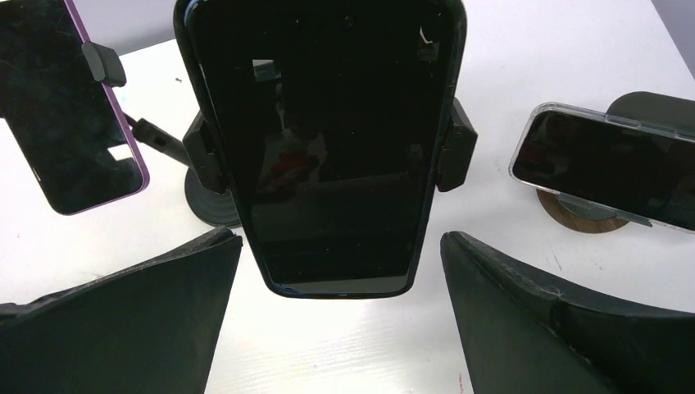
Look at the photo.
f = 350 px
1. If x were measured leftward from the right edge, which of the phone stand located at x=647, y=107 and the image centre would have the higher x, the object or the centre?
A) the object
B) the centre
B
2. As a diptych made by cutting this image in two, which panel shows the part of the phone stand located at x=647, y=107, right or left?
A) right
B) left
A
